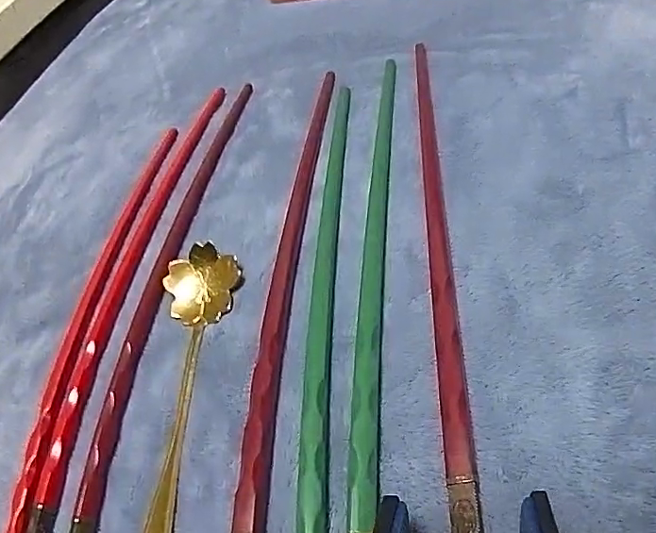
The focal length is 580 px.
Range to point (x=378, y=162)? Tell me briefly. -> 21.0 centimetres, roughly.
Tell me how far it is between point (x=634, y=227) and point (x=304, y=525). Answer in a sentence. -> I'd say 12.9 centimetres.
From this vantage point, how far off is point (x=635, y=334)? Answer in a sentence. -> It's roughly 14.0 centimetres from the lens.
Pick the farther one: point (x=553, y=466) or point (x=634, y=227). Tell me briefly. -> Farther: point (x=634, y=227)
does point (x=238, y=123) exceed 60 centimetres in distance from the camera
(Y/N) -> N
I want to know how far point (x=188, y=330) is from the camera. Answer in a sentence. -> It's about 19.3 centimetres away.
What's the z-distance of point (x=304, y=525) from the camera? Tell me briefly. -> Close to 13.5 centimetres.
